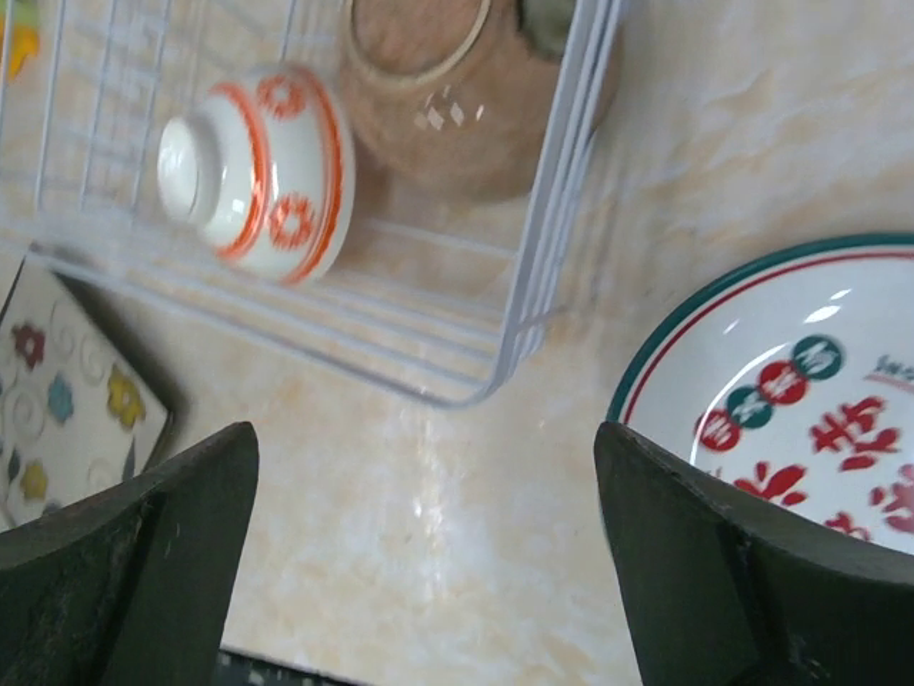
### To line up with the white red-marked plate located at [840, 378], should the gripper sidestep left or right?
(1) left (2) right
2

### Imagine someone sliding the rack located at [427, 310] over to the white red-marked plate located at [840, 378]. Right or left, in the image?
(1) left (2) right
2

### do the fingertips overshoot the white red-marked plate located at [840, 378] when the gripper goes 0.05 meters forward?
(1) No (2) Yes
1

